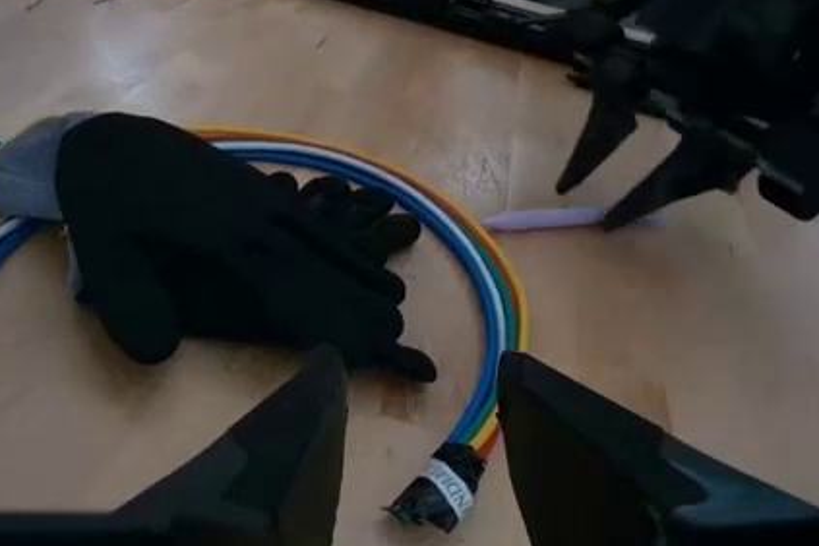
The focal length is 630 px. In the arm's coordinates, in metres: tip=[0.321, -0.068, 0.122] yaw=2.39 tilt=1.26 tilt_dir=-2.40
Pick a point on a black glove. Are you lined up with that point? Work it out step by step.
Black glove: pixel (221, 248)
Where the gripper would land if it went straight down: below the image
Error right in the image ≈ -0.049 m
Error up in the image ≈ 0.129 m
Image right, in the arm's axes = (cos(yaw), sin(yaw)) = (cos(2.39), sin(2.39)) = (-0.731, 0.683)
Image up, in the arm's axes = (-sin(yaw), cos(yaw)) = (-0.683, -0.731)
Move = error right × image right + error up × image up = -0.049 × (-0.731, 0.683) + 0.129 × (-0.683, -0.731) = (-0.052, -0.128) m
Target = tip + move = (0.321, -0.068) + (-0.052, -0.128) = (0.269, -0.196) m
Distance to move = √((-0.052)² + (-0.128)²) = 0.138 m
Lined up (within 0.02 m)? 0.138 ≥ 0.02, so no
